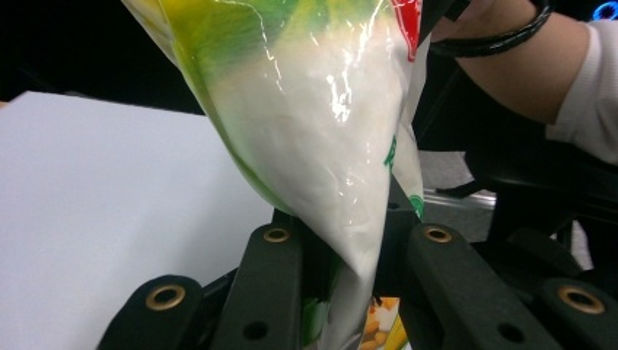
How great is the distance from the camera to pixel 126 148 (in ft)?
1.248

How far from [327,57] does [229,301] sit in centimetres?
5.5

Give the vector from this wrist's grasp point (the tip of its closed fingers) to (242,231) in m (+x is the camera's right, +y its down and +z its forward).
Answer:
(-0.074, 0.049, 0.198)

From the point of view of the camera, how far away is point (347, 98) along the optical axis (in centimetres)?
7.3

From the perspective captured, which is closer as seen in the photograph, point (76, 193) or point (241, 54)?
point (241, 54)

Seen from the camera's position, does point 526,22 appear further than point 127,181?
No

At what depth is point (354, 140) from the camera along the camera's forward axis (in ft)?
0.243

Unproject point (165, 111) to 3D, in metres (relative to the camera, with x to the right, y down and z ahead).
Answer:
(-0.204, -0.090, 0.452)

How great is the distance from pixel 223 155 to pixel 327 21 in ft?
1.118

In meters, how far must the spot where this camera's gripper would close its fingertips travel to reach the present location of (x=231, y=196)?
0.250

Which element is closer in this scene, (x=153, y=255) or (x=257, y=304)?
(x=257, y=304)

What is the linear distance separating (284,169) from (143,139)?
15.14 inches

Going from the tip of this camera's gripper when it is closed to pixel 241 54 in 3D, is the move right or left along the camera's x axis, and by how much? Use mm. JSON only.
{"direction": "left", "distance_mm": 26}

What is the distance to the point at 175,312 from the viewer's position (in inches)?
2.13

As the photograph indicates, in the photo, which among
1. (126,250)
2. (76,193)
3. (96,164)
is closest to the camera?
(126,250)

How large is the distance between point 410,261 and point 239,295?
3.9cm

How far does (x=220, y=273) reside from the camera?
0.890ft

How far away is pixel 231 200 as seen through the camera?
13.34 inches

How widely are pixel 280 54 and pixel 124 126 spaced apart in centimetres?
41.7

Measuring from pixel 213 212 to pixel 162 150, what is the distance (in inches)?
4.85

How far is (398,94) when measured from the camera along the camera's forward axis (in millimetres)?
79

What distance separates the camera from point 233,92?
7.3cm

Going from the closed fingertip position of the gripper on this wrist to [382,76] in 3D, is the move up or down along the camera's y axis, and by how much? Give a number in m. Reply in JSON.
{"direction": "up", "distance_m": 0.030}

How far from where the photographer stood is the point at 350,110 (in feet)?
0.241

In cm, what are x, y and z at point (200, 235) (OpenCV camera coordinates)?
(-10.2, 5.8, 29.9)

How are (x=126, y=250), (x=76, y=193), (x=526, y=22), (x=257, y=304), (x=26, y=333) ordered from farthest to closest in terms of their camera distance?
(x=76, y=193), (x=126, y=250), (x=526, y=22), (x=26, y=333), (x=257, y=304)

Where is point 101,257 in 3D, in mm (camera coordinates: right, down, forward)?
(-176, 71, 268)
